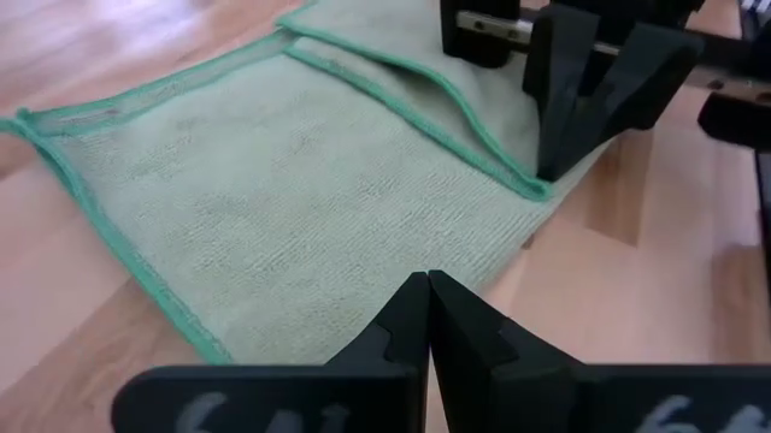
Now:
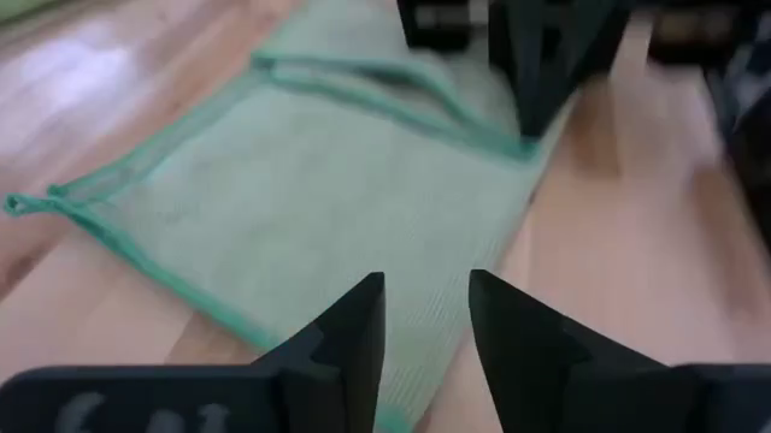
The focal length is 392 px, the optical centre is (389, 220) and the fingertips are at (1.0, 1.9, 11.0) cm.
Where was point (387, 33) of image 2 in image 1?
[422, 32]
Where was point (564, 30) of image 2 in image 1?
[610, 69]
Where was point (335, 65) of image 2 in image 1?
[357, 51]
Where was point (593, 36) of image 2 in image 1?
[641, 82]
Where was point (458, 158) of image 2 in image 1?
[462, 177]
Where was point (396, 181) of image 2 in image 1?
[386, 186]
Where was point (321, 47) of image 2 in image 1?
[348, 29]
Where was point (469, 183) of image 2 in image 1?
[466, 206]
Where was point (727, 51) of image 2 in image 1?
out of view
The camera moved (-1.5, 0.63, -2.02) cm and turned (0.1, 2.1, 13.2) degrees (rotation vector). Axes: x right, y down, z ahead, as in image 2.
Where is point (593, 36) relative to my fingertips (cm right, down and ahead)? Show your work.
In image 1: (641, 82)
Lens distortion: small
Without the rotation = (641, 82) rotated by (-0.1, -2.1, -13.2) degrees = (584, 35)
Parallax in x = 584 − 593 = -9 px, too small to triangulate
Estimated depth ≈ 19.5 cm
Right of the camera ≈ 10.3 cm
Down from the camera ≈ -9.3 cm
From the fingertips = (right, down, depth) − fingertips = (10.3, -9.3, 19.5) − (1.0, 1.9, 11.0) = (9.3, -11.2, 8.5) cm
Between the fingers? no
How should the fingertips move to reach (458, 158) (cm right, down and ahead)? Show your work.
In image 1: (462, 177)
Lens distortion: small
Without the rotation = (462, 177) rotated by (-0.1, -2.1, -13.2) degrees = (436, 164)
Parallax in x = 436 − 458 = -22 px
Pixels from centre = 436 − 389 = 47 px
Depth = (focal length × move right − pixels from centre × move ahead) / parallax = (392 × (-1.5) − 47 × (-2.02)) / (-22) = (-588 − (-94.94)) / (-22) = -493.06 / (-22) = 22.4 cm
Right of the camera = (x − centre x) × depth / focal length = (458 − 389) × 22.4 / 392 = 3.9 cm
Down from the camera = (y − centre y) × depth / focal length = (158 − 220) × 22.4 / 392 = -3.5 cm
From the fingertips = (right, down, depth) − fingertips = (3.9, -3.5, 22.4) − (1.0, 1.9, 11.0) = (2.9, -5.4, 11.4) cm
Between the fingers? no
